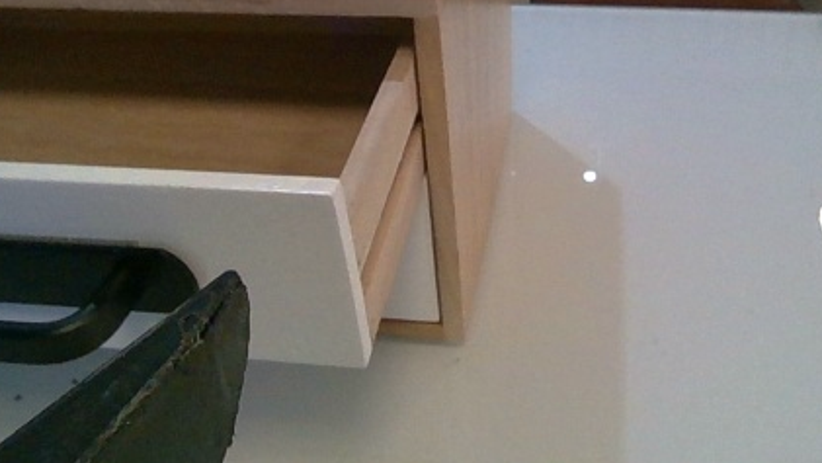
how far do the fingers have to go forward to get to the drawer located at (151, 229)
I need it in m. Approximately 0.124 m.
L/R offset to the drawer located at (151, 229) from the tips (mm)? 122 mm to the left.
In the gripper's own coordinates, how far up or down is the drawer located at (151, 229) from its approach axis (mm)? 83 mm down.
